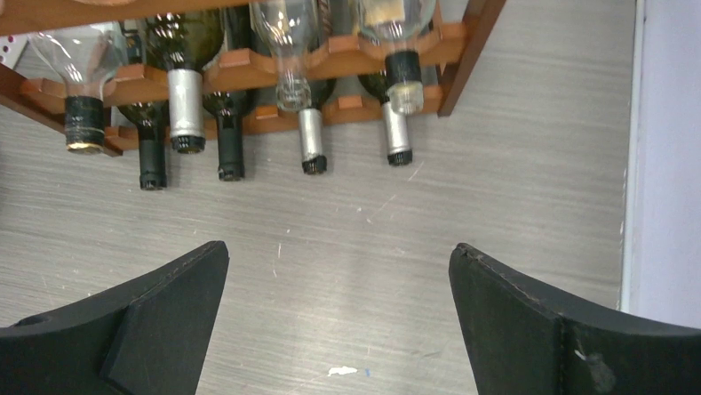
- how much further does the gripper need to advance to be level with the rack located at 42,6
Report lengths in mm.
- 169 mm
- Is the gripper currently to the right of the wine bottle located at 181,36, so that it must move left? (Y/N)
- Y
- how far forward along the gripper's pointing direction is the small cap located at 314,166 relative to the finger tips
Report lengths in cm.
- 22.2 cm
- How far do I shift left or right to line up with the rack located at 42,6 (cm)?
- 18.8 cm to the left
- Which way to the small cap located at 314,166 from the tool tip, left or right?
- Left
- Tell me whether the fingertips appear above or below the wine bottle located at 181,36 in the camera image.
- Below
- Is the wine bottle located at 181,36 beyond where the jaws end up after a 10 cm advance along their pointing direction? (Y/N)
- Y
